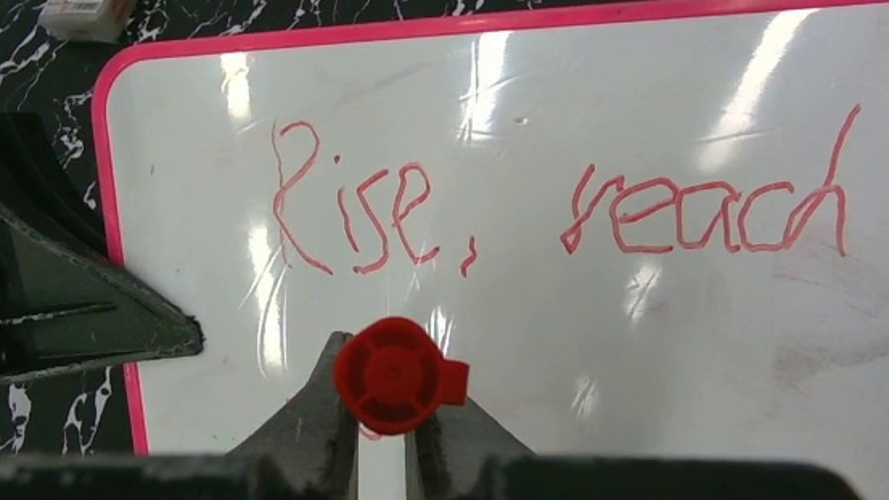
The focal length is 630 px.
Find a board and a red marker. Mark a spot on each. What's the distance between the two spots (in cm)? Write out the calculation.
Board: pixel (648, 412), depth ~ 22.0 cm
Red marker: pixel (391, 375), depth ~ 8.9 cm
Gap in the image plane ~ 9.6 cm
Depth gap = 22.0 - 8.9 = 13.1 cm
Distance = sqrt(gap in the image plane**2 + depth gap**2) = sqrt(9.6**2 + 13.1**2) = 16.2 cm
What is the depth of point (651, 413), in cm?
22.0
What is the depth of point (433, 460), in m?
0.079
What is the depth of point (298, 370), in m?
0.247
